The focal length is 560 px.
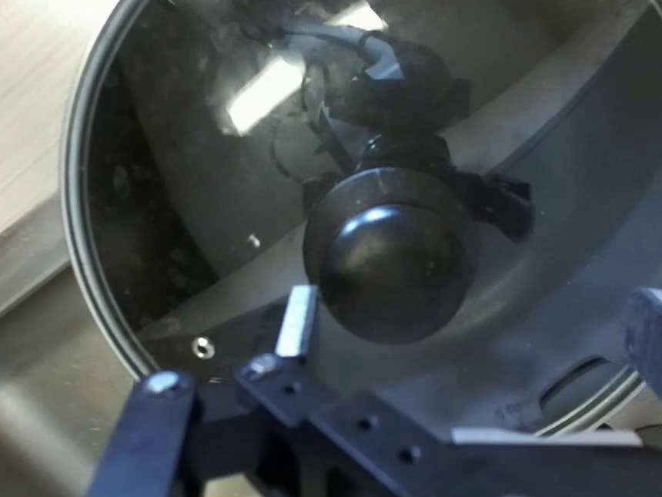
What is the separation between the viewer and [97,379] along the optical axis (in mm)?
568

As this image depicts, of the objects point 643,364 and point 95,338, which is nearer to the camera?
point 643,364

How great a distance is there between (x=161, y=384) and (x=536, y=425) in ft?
0.545

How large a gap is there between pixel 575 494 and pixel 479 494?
0.80 inches

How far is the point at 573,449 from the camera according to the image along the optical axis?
9.3 centimetres

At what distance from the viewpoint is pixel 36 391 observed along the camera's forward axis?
568mm

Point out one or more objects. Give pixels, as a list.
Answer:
- lid (586, 196)
- knob (399, 273)

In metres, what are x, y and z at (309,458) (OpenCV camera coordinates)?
(-0.004, 0.036, 0.098)

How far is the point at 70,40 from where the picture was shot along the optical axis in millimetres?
305

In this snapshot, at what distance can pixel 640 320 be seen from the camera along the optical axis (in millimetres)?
148

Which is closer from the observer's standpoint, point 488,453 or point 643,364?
point 488,453

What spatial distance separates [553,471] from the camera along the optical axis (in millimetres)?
88

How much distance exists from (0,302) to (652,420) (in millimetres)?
420

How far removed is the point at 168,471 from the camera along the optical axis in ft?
0.295

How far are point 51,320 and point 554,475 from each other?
535mm

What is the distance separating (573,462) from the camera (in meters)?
0.090

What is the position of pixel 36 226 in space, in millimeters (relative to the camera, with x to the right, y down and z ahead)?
(-171, -13, 340)

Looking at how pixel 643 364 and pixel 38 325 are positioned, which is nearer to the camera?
pixel 643 364
